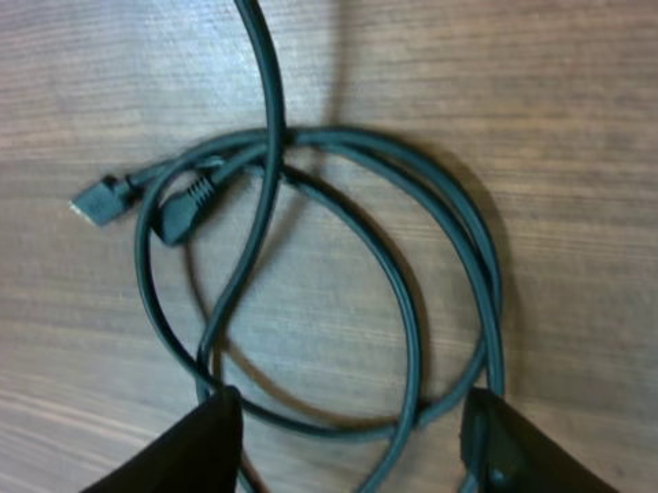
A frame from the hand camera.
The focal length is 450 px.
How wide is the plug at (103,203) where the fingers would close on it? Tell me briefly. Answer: Approximately 15 mm.
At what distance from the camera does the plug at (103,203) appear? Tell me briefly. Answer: 176 mm from the camera.
